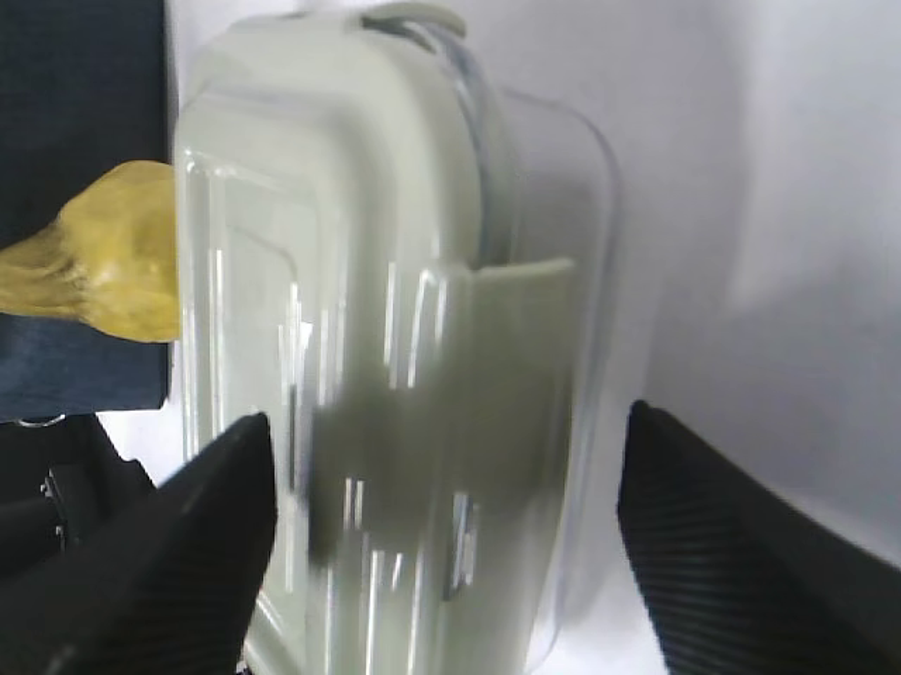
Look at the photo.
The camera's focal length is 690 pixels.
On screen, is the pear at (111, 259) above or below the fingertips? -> Above
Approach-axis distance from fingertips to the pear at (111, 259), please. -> 0.140 metres
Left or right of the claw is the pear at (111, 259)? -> Left
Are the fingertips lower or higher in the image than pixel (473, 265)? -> Lower
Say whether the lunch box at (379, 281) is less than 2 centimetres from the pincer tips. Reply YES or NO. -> NO
